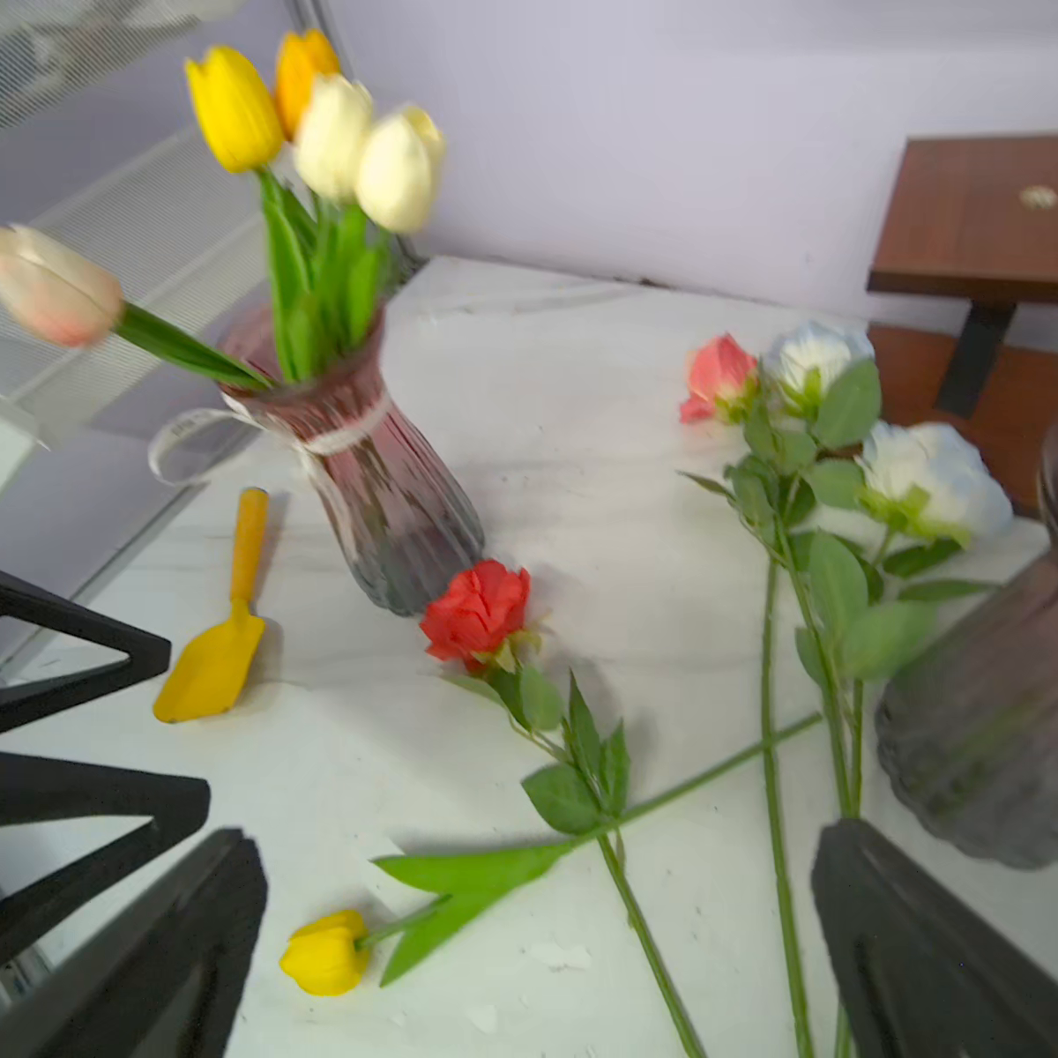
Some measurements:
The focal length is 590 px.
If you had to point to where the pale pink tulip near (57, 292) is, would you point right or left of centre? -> left
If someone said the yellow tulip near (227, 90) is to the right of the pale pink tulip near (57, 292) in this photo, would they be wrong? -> no
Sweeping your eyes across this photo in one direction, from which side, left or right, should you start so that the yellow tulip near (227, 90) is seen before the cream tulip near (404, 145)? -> left
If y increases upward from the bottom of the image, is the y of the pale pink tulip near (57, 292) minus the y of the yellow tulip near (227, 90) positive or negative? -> negative
